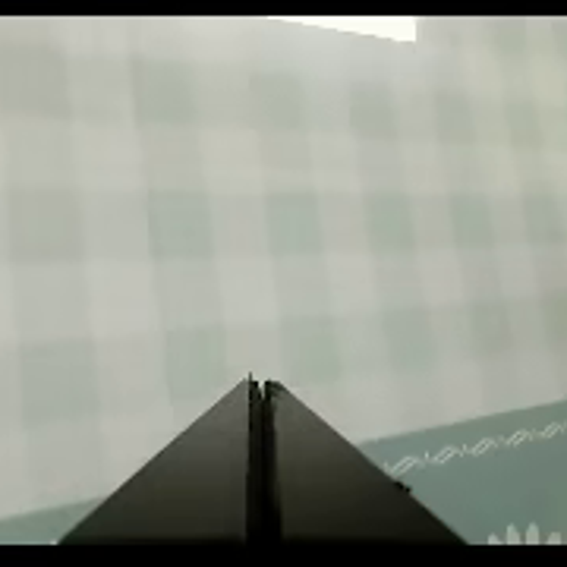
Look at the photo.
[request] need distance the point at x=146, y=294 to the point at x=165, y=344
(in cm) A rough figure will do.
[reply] Roughly 3cm.
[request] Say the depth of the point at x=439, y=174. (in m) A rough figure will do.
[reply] Roughly 0.56m.
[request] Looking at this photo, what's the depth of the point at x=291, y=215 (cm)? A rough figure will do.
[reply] Roughly 48cm.
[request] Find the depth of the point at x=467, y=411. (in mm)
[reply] Roughly 524mm.
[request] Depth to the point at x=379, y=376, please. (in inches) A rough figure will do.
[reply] Roughly 19in.
